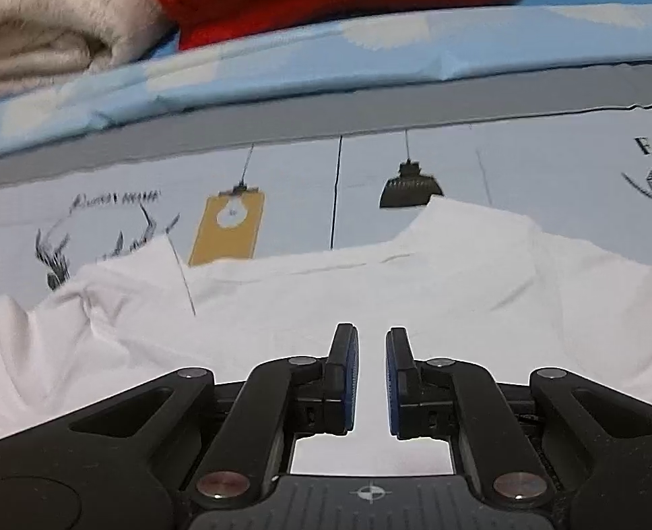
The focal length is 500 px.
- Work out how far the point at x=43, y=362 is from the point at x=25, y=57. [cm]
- Roughly 66.6 centimetres.
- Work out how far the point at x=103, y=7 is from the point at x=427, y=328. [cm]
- Roughly 70.0 centimetres.
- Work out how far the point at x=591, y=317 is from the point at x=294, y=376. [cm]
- Roughly 28.8 centimetres.
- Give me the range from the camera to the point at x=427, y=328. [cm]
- 34.0 centimetres or so.
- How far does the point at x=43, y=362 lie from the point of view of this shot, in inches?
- 15.0 inches or so.
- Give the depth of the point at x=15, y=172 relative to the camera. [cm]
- It's roughly 62.6 centimetres from the lens.
